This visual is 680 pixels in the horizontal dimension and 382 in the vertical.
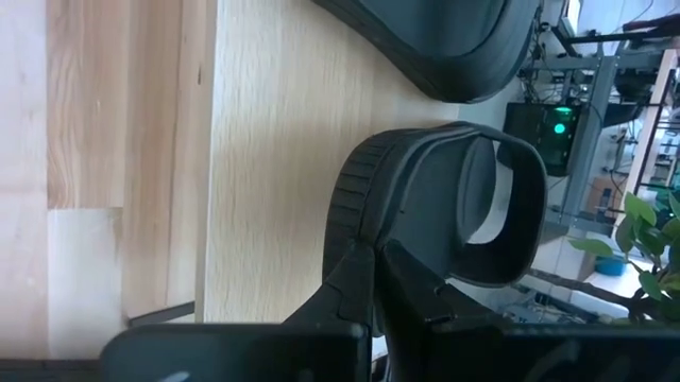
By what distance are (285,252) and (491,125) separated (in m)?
2.620

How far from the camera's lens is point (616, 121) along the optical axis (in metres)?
2.542

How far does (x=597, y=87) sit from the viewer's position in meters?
2.374

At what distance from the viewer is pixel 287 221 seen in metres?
0.180

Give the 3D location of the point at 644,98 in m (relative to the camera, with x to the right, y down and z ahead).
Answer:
(2.117, -0.671, 2.381)

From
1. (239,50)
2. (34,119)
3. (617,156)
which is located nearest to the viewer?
(239,50)

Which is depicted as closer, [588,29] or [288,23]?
[288,23]

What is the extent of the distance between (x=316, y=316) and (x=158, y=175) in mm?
253

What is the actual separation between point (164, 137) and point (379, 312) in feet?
0.789

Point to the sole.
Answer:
[353, 239]

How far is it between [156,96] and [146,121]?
21 millimetres

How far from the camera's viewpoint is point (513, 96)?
262.9 cm

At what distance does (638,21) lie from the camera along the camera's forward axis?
8.623ft

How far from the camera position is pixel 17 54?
0.661 feet

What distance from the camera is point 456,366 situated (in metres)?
0.048

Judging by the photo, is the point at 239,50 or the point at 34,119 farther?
the point at 34,119

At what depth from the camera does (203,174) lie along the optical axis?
14.5cm

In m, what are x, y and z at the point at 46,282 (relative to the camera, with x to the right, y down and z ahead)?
(-0.202, 0.061, 0.234)
